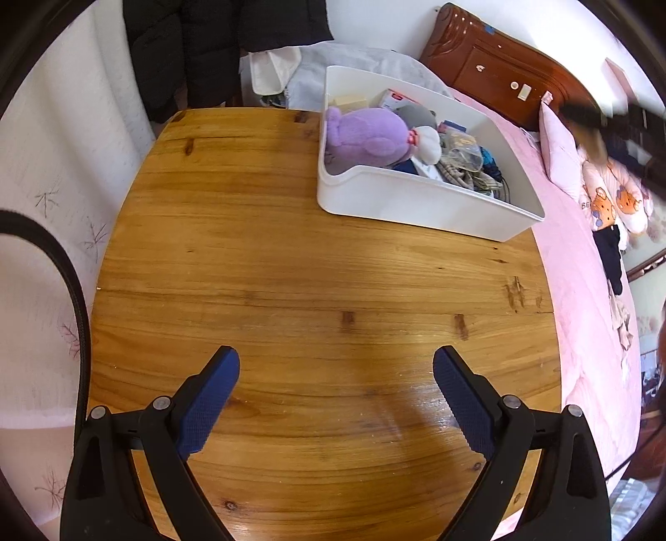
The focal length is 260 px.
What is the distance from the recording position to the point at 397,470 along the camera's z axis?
188mm

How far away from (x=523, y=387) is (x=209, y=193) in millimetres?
465

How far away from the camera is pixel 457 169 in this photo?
0.908ft

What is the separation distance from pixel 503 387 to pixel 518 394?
0.121 feet

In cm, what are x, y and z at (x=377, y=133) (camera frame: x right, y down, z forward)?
(4.2, -13.9, 21.3)

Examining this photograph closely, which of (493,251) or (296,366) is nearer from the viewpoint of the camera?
(296,366)

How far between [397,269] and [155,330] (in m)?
0.257

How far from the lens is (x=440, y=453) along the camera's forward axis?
0.654 feet

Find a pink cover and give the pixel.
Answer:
(583, 291)

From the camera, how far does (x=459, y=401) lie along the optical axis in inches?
3.35

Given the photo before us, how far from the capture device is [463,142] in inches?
10.52

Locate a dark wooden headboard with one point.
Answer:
[500, 67]

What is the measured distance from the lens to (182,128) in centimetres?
28.8

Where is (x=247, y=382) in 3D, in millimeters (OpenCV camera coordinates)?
(-75, 91, 199)

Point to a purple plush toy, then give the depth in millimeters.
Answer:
[366, 133], 213 millimeters

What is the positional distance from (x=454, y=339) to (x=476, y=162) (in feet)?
0.727

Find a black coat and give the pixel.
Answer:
(200, 42)

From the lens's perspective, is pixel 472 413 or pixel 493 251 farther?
pixel 493 251

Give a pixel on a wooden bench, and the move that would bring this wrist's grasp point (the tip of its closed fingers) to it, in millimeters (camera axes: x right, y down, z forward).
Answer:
[291,271], offset (-40, -42, 115)

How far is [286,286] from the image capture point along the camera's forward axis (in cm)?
23.9

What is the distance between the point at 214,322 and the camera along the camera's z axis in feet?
0.699

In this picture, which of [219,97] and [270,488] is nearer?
[270,488]

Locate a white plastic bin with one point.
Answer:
(416, 204)
